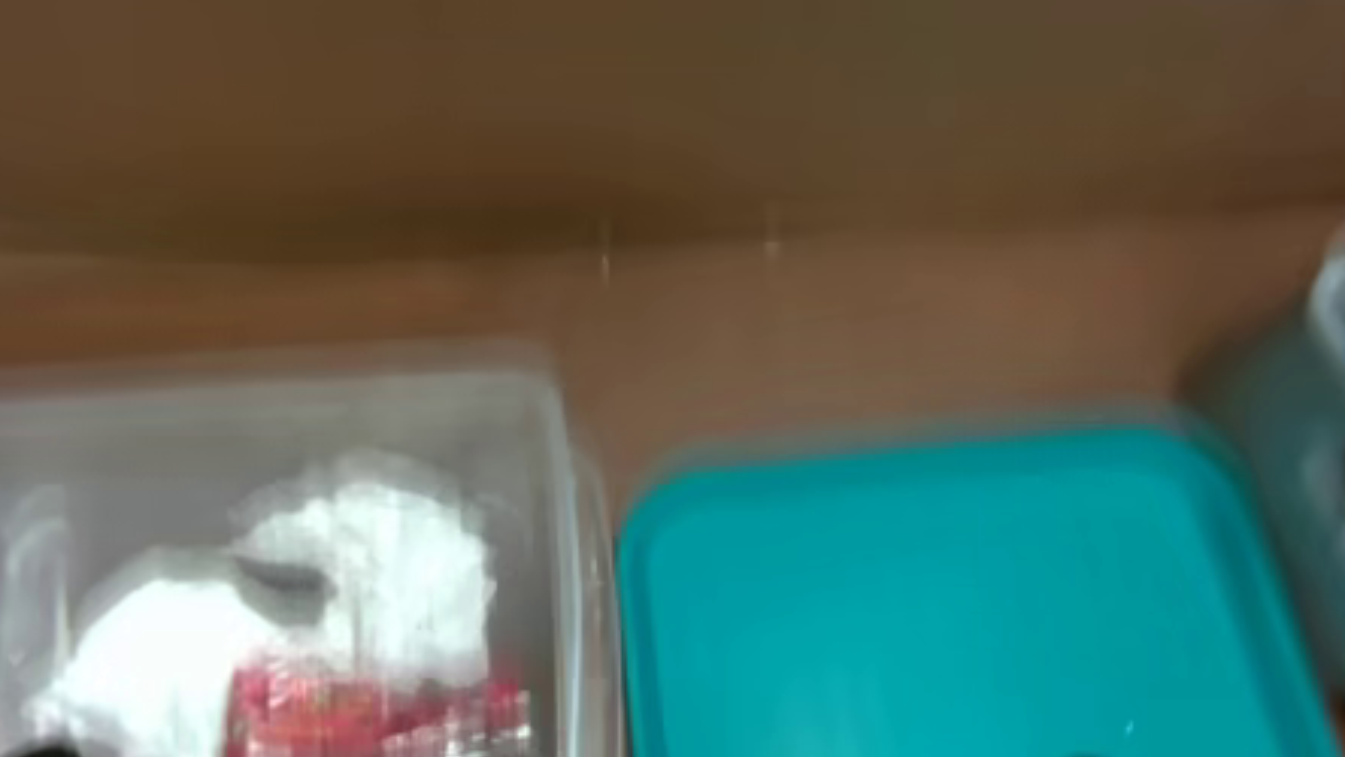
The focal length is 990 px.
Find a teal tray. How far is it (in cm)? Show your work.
Position in the image: (940, 616)
Edges: (634, 756), (1308, 681)
Span in pixels = √((1308 − 634)² + (756 − 681)²) = 678 px
Physical span ≈ 30.7 cm
Depth = focal length × physical span / span in pixels = 990 × 30.7 / 678 = 44.8 cm
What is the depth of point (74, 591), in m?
0.496
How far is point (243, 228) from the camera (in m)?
0.546
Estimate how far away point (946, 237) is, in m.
0.559
